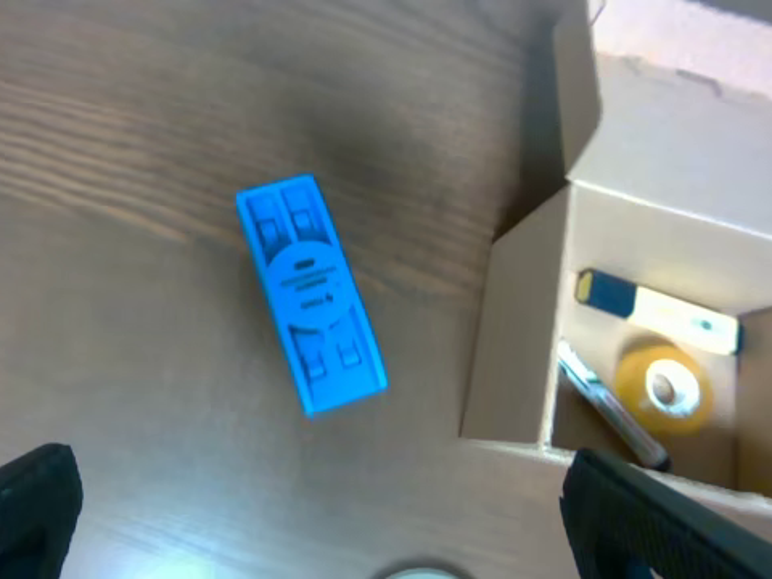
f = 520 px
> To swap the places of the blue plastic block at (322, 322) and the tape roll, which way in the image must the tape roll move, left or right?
left
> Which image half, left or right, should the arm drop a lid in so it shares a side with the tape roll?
right
